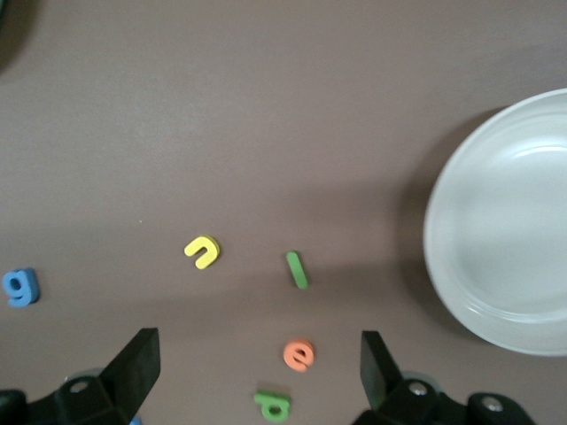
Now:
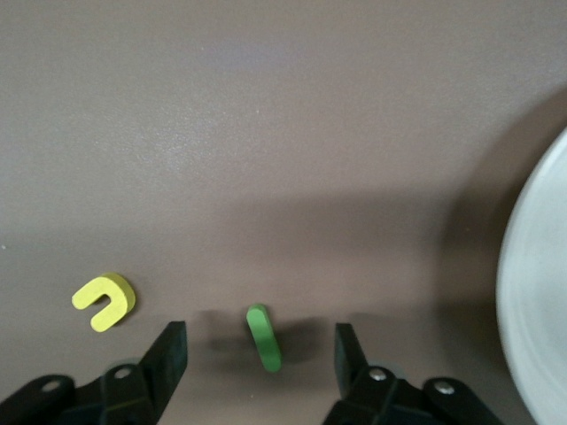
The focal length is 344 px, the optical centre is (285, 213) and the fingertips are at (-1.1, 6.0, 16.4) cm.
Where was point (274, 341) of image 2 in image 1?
[303, 271]
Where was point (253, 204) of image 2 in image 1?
[289, 192]
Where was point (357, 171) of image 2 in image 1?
[349, 171]
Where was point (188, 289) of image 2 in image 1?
[251, 243]
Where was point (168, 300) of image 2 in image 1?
[239, 250]
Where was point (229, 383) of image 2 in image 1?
[276, 297]
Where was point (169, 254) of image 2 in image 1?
[239, 222]
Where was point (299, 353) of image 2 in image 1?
[319, 278]
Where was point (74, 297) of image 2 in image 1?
[186, 248]
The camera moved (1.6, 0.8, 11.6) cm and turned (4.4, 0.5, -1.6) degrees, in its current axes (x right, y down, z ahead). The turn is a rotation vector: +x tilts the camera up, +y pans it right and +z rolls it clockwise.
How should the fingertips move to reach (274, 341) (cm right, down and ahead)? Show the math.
Same point in image 1: (303, 271)
Lens distortion: small
Without the rotation = (303, 271) rotated by (-4.4, -0.5, 1.6) degrees = (298, 299)
Disparity in y = 299 - 341 = -42 px
Pixels from centre = 299 - 213 = 86 px
Depth = (focal length · move down - pixels from centre · move ahead) / disparity = (344 · 0.8 - 86 · 11.6) / (-42) = (275.2 - 997.6) / (-42) = -722.4 / (-42) = 17.2 cm
Right of the camera = (x - centre x) · depth / focal length = (274 - 285) · 17.2 / 344 = -0.5 cm
Down from the camera = (y - centre y) · depth / focal length = (341 - 213) · 17.2 / 344 = 6.4 cm
From the fingertips = (right, down, depth) - fingertips = (-0.5, 6.4, 17.2) - (-1.1, 6.0, 16.4) = (0.6, 0.4, 0.8) cm
Is that point where the fingertips would close? maybe
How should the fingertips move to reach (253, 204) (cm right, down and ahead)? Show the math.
Same point in image 1: (289, 192)
Lens distortion: small
Without the rotation = (289, 192) rotated by (-4.4, -0.5, 1.6) degrees = (286, 219)
Disparity in x = 286 - 253 = 33 px
Pixels from centre = 286 - 285 = 1 px
Depth = (focal length · move right - pixels from centre · move ahead) / disparity = (344 · 1.6 - 1 · 11.6) / 33 = (550.4 - 11.6) / 33 = 538.8 / 33 = 16.3 cm
Right of the camera = (x - centre x) · depth / focal length = (253 - 285) · 16.3 / 344 = -1.5 cm
Down from the camera = (y - centre y) · depth / focal length = (204 - 213) · 16.3 / 344 = -0.4 cm
From the fingertips = (right, down, depth) - fingertips = (-1.5, -0.4, 16.3) - (-1.1, 6.0, 16.4) = (-0.4, -6.4, -0.1) cm
Is that point where the fingertips would close? no
